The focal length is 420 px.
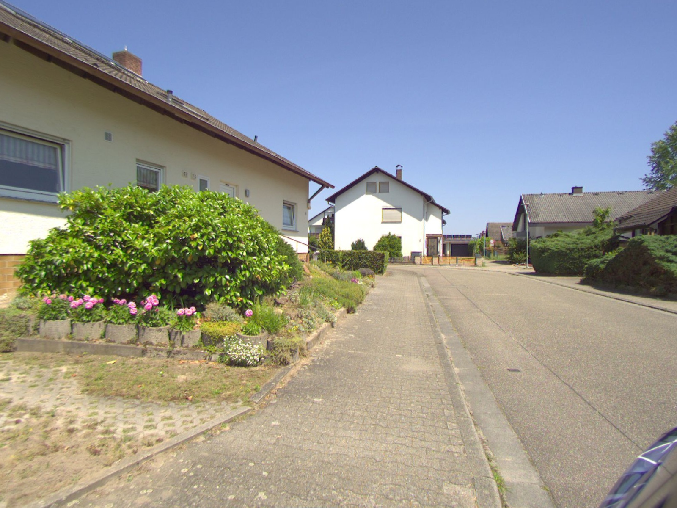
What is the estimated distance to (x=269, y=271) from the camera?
6310mm

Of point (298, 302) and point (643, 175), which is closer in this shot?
point (298, 302)

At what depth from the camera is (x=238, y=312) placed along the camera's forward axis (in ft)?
19.1

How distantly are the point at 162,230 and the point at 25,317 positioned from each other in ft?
6.14

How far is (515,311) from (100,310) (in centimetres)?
884

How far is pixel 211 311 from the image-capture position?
17.6 feet

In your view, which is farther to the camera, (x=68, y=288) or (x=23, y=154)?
(x=23, y=154)

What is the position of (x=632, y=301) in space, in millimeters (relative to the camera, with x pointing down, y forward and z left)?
(1352, 12969, -8649)

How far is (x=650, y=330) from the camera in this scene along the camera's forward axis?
8035mm

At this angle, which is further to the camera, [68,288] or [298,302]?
[298,302]

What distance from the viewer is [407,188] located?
4234 cm

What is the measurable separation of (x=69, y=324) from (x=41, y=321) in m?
0.30

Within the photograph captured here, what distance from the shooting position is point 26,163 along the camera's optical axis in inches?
272

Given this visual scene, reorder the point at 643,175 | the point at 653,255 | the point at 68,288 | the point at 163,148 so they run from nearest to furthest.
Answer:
the point at 68,288 → the point at 163,148 → the point at 653,255 → the point at 643,175

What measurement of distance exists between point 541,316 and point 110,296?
28.2ft

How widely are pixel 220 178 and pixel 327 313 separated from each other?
20.9 ft

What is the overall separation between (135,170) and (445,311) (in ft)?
25.9

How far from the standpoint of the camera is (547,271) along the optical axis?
26072 mm

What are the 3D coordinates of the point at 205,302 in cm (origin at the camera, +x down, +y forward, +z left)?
(63, 559, 181)

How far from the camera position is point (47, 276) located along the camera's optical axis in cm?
557

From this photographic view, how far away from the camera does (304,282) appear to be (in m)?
9.27

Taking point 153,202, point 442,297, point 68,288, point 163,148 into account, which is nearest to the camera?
point 68,288

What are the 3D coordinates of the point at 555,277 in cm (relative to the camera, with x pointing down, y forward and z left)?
(119, 2257, -1126)
